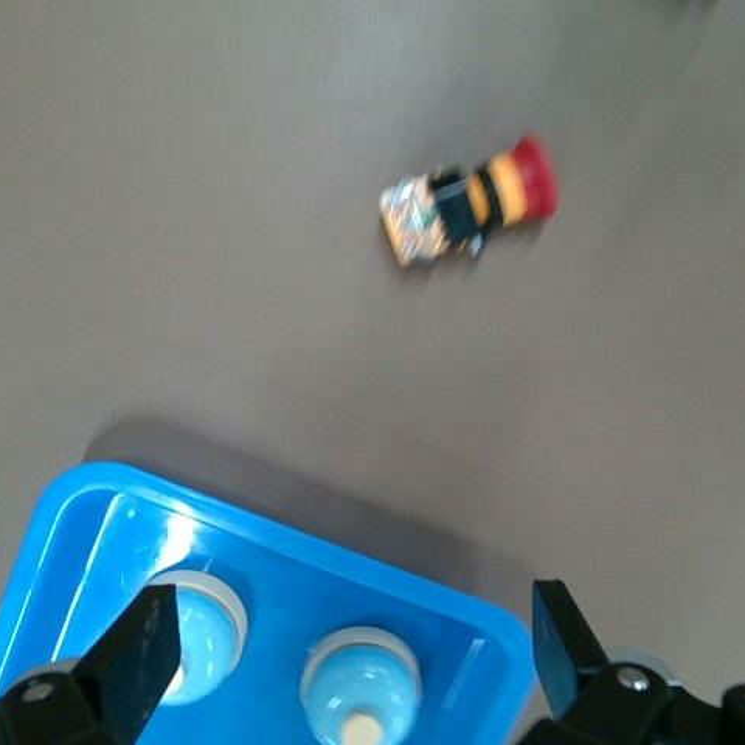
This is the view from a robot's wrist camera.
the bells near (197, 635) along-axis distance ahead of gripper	0.108m
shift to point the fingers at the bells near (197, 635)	Left: 0.080m / down: 0.075m
